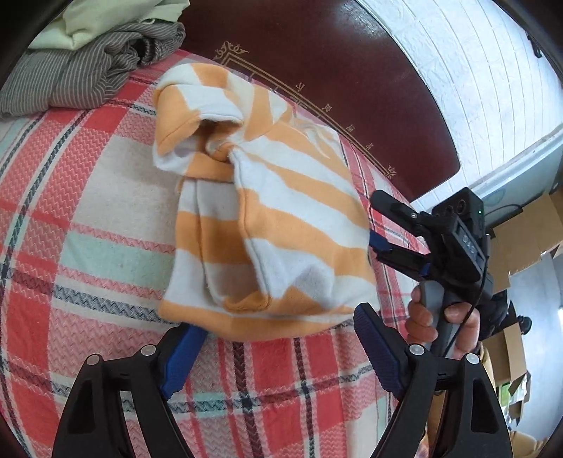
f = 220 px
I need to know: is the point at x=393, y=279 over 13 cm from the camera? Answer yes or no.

yes

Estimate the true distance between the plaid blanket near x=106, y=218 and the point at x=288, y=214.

10.5 cm

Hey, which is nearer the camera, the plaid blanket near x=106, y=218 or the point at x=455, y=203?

the plaid blanket near x=106, y=218

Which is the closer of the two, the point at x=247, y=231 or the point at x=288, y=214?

the point at x=247, y=231

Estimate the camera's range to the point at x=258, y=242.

9.0 cm

